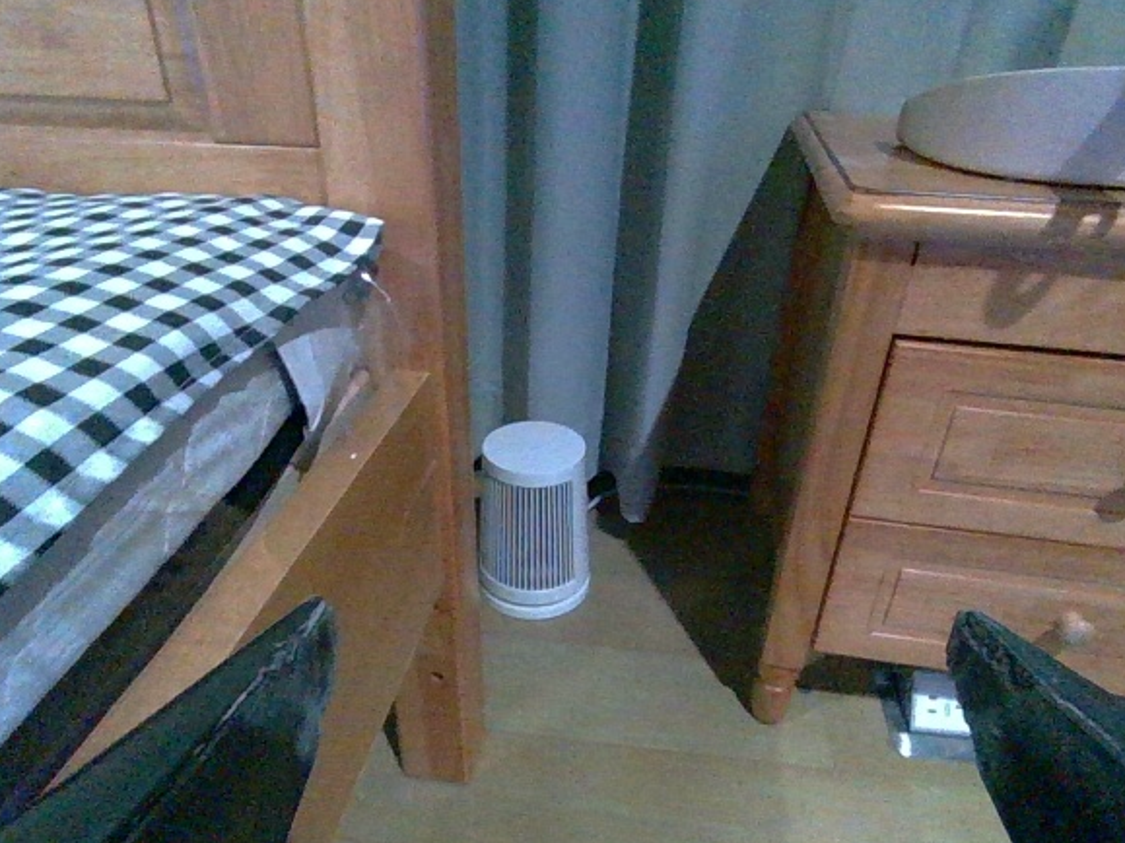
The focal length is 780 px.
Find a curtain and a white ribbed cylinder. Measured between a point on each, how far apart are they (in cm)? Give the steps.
Curtain: pixel (613, 189), depth ≈ 80.0 cm
White ribbed cylinder: pixel (537, 521), depth ≈ 84.4 cm
Offset across the image ≈ 35.5 cm
Depth offset = 84.4 − 80.0 = 4.4 cm
Distance = √(offset across the image² + depth offset²) = √(35.5² + 4.4²) = 35.8 cm
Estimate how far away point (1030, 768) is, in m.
0.085
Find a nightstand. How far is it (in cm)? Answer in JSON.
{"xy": [962, 441], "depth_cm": 53.7}
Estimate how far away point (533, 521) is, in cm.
84.3
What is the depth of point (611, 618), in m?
0.898
